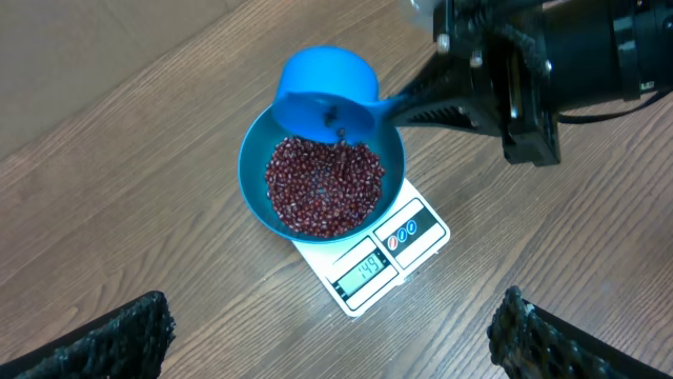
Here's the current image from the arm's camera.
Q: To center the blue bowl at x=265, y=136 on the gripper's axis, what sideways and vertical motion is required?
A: You'd move 7.9 centimeters to the left and 4.0 centimeters down.
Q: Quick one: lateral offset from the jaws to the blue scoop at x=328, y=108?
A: Estimate: 0.7 centimeters to the left.
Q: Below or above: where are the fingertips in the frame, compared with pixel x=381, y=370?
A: In the frame, the fingertips are above pixel x=381, y=370.
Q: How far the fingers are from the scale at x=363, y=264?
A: Estimated at 29.9 centimeters.
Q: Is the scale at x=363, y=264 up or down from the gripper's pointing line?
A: In the gripper's frame, the vertical direction toward the scale at x=363, y=264 is down.
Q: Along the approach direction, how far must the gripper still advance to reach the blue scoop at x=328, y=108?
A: 21.4 centimeters forward.
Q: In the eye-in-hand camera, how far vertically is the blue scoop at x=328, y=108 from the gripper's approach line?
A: 0.8 centimeters up in the tool frame.
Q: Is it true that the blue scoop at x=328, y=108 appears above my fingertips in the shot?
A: Yes.
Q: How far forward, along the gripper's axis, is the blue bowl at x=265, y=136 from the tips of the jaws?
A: Around 29.2 centimeters forward.
